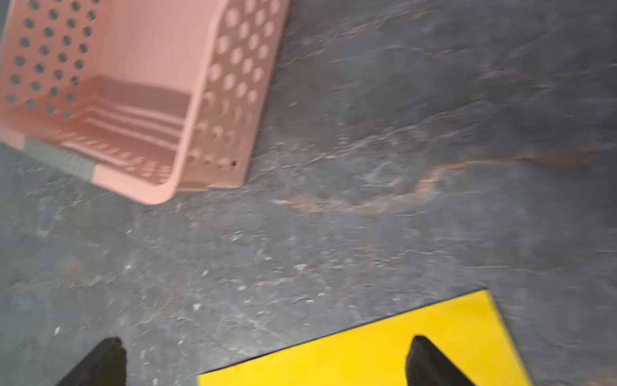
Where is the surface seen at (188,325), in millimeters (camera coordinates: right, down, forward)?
(-93, 93, 265)

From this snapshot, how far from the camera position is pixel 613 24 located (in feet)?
0.621

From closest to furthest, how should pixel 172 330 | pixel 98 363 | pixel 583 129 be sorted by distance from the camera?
pixel 98 363
pixel 583 129
pixel 172 330

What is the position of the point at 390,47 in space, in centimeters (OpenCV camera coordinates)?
(5.0, -8.7, 22.5)

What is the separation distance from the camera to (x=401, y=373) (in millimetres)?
213

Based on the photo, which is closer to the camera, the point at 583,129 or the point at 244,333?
the point at 583,129

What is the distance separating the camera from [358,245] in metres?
0.225

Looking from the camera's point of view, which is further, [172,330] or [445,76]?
[172,330]

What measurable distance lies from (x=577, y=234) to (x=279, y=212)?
16.0 centimetres

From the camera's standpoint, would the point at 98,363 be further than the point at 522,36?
No

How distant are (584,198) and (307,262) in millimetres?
148

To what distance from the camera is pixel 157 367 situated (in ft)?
0.893

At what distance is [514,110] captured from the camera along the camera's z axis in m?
0.202

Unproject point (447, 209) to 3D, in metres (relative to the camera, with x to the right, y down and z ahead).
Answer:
(0.076, 0.007, 0.210)

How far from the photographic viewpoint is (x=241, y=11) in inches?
7.44

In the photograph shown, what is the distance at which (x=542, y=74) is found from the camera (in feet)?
0.651

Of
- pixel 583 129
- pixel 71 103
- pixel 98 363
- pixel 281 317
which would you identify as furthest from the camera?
pixel 71 103

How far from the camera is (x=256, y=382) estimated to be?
0.242 meters

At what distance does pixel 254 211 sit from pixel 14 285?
29.9 centimetres

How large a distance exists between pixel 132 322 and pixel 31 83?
0.678ft

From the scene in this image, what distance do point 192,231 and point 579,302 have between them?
23.4 cm

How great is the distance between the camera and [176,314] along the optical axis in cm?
27.0

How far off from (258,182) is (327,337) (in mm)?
104
